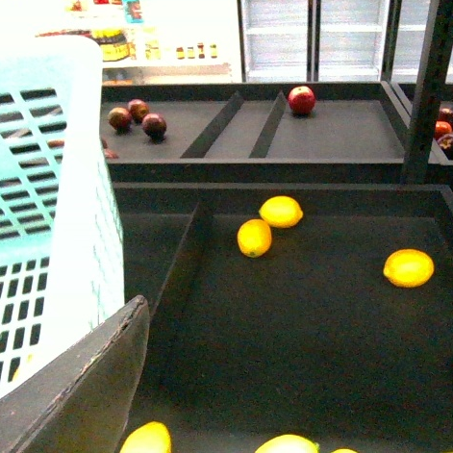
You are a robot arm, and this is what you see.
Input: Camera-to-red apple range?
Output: 137 cm.
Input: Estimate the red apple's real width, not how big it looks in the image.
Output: 10 cm.
